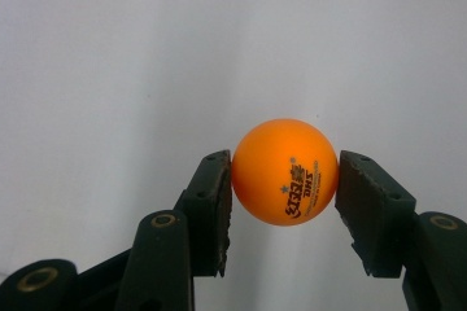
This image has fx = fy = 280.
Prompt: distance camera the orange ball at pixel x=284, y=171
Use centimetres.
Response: 7.7 centimetres or so.

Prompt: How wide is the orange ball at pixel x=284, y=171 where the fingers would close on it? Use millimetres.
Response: 33 millimetres

